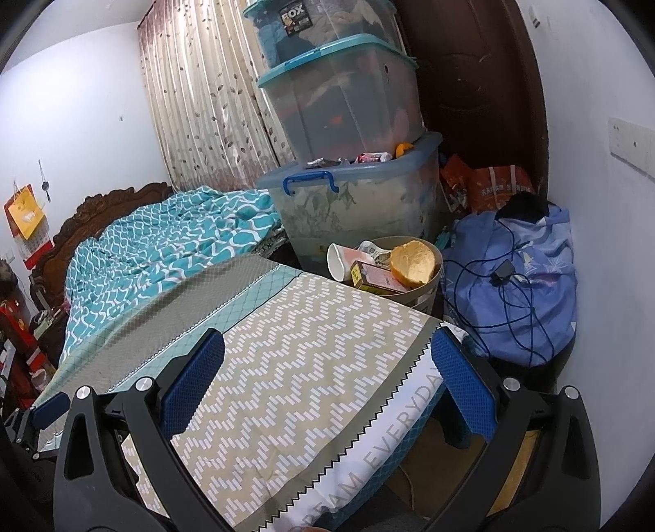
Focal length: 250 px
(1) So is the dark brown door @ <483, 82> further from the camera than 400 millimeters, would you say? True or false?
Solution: true
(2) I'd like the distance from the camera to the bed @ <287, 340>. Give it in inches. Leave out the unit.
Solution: 14
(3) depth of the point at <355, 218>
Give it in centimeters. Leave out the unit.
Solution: 62
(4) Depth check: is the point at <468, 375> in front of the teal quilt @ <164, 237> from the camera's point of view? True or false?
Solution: true
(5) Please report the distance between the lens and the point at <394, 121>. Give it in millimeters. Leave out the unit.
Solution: 542
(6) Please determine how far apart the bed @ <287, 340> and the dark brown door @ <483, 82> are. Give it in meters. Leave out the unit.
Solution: 1.44
